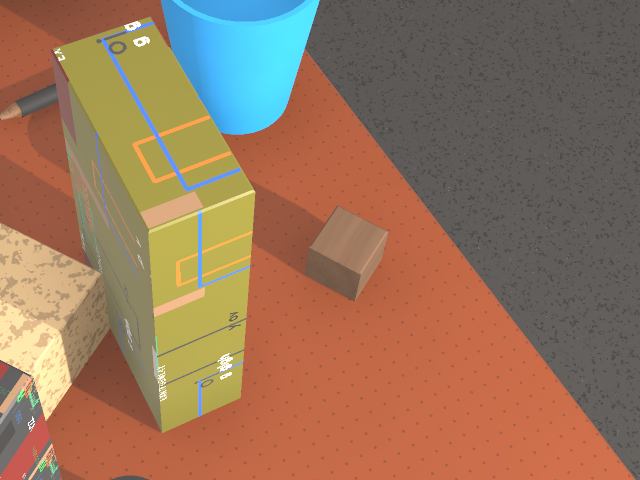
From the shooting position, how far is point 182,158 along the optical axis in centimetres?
43.4

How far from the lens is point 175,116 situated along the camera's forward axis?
0.44 meters

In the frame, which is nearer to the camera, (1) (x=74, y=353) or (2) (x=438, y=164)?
(1) (x=74, y=353)

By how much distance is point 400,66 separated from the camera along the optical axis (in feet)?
5.18

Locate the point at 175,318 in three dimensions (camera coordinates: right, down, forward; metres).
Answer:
(-0.058, 0.032, 0.481)

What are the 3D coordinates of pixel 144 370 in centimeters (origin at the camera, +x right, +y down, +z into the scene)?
(-8.0, 6.0, 54.7)

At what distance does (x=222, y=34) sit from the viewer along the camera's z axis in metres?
0.58

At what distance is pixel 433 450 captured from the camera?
58.0 centimetres

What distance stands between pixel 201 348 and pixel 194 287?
5.7cm

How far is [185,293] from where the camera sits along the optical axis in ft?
1.53

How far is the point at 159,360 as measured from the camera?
1.657 ft

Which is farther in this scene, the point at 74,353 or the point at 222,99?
the point at 222,99

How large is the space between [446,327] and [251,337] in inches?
3.96

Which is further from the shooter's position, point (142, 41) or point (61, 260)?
point (61, 260)

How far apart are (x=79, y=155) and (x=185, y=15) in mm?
123

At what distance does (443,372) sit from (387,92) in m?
0.99

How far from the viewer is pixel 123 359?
59.1cm
